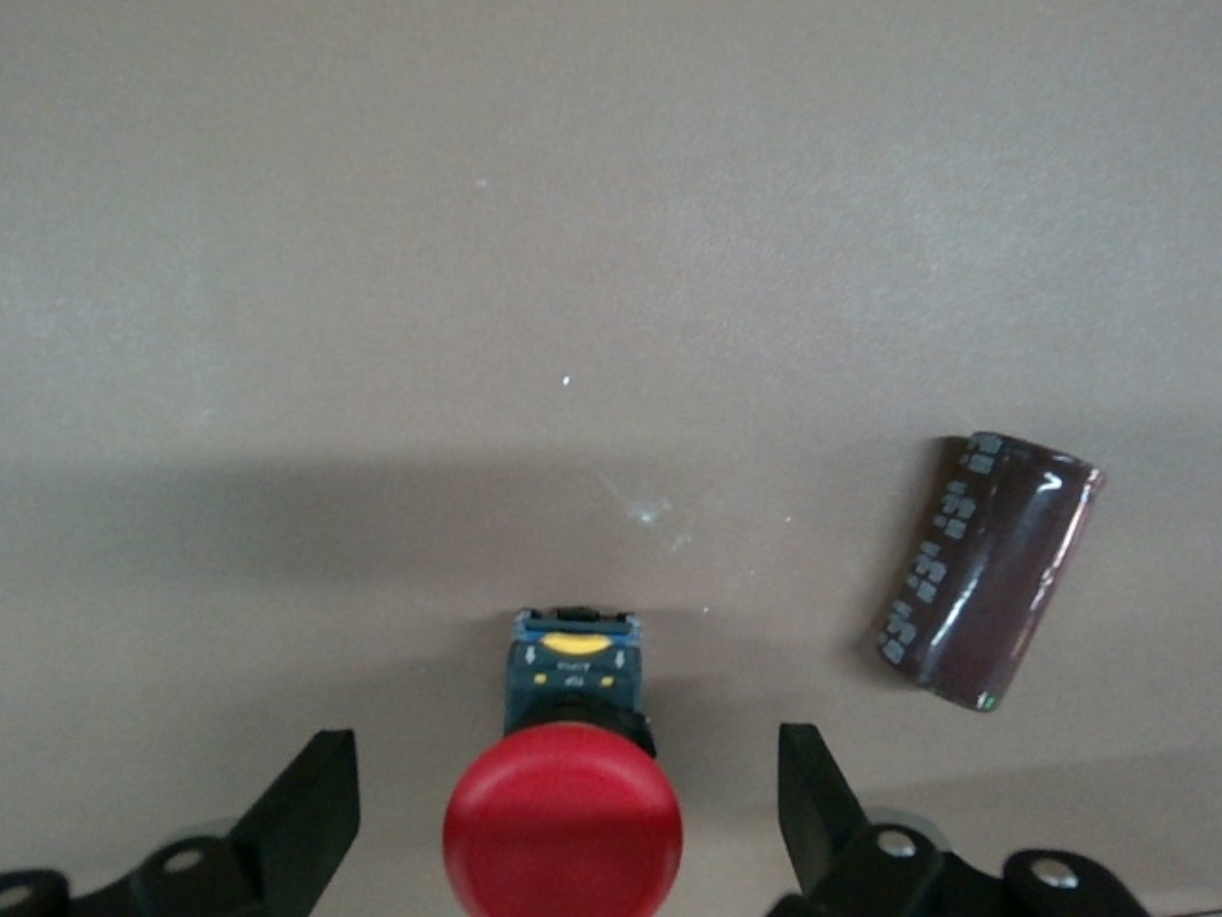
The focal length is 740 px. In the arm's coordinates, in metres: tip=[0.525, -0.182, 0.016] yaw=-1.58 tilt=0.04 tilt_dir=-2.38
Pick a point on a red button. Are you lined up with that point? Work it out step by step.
Red button: pixel (564, 837)
Going straight down, the gripper lands at: (570, 746)
Gap right in the image ≈ 0.001 m
Gap up in the image ≈ 0.010 m (as if seen from straight overhead; perspective puts the point's pixel below the landing spot)
Image right, in the arm's axes = (cos(yaw), sin(yaw)) = (cos(-1.58), sin(-1.58)) = (-0.009, -1.000)
Image up, in the arm's axes = (-sin(yaw), cos(yaw)) = (1.000, -0.009)
Move = gap right × image right + gap up × image up = 0.001 × (-0.009, -1.000) + 0.010 × (1.000, -0.009) = (0.010, -0.001) m
New position = tip + move = (0.525, -0.182) + (0.010, -0.001) = (0.535, -0.183) m
Distance to move = √(0.010² + (-0.001)²) = 0.010 m
Lined up (within 0.02 m)? 0.010 < 0.02, so yes
